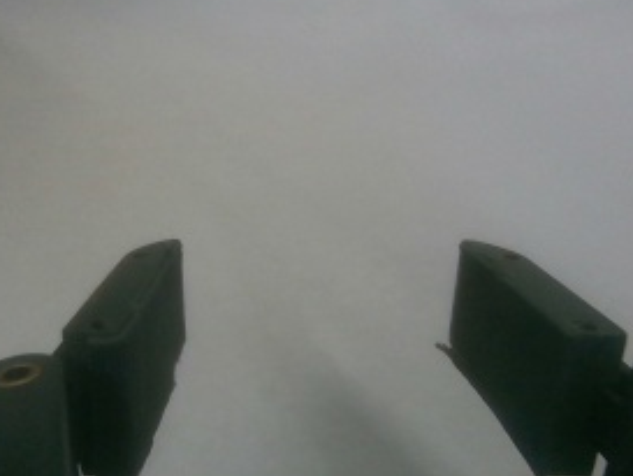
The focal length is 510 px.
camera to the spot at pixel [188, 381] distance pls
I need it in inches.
Roughly 5.8 inches from the viewpoint.
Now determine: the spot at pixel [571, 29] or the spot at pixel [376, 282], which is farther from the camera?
The spot at pixel [571, 29] is more distant.
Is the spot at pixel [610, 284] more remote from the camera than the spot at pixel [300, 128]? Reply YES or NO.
NO
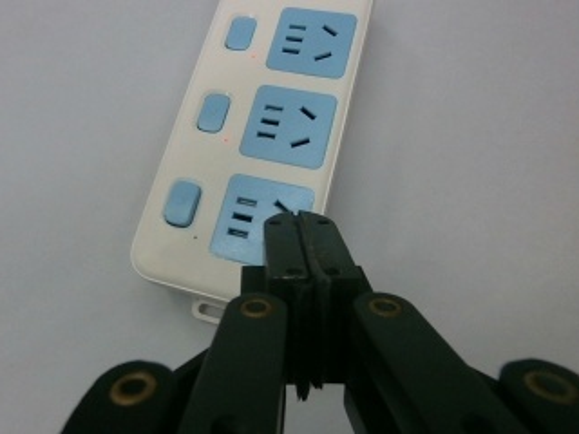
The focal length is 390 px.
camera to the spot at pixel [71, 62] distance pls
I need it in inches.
Roughly 8.6 inches from the viewpoint.
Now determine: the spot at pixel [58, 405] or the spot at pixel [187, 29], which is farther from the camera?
The spot at pixel [187, 29] is more distant.
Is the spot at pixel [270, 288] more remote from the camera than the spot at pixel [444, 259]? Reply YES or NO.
NO
